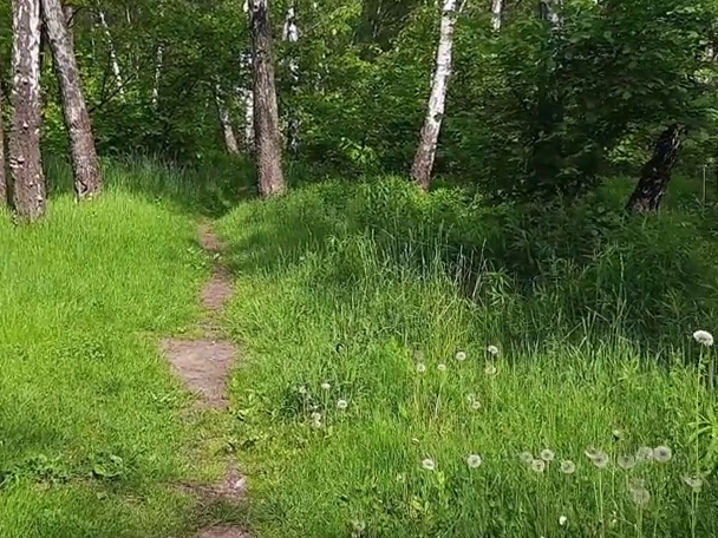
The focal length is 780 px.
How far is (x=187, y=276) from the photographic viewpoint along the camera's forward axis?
8.09 meters

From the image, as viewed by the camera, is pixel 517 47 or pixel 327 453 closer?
pixel 327 453

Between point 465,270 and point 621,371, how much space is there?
7.27 feet

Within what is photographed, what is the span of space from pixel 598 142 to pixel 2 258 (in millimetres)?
5530

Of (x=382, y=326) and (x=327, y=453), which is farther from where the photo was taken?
(x=382, y=326)

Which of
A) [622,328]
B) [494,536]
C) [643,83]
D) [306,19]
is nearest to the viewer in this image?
[494,536]

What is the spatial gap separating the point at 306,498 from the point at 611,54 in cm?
498

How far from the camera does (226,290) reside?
25.9ft

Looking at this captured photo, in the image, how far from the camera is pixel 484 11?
24.0 meters

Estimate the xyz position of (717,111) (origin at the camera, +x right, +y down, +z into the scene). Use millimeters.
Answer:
(3049, -1359, 6938)

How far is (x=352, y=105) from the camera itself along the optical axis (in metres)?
15.8

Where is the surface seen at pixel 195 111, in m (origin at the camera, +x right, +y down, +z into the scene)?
(-3.37, -3.24, 15.72)

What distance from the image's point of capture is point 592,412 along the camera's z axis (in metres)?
4.05

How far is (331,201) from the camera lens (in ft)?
34.4

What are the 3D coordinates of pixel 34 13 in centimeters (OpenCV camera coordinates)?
(-384, -303, 889)

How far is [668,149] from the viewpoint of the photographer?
8.25 m

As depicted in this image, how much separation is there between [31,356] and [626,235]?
4.57 m

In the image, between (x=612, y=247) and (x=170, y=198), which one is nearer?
(x=612, y=247)

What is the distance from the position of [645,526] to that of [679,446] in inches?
24.4

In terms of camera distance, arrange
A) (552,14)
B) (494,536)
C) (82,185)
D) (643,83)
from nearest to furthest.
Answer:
(494,536) → (643,83) → (552,14) → (82,185)

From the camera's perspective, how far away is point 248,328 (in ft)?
20.9

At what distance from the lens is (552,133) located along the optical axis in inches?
286

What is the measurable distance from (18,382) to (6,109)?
11.0 meters
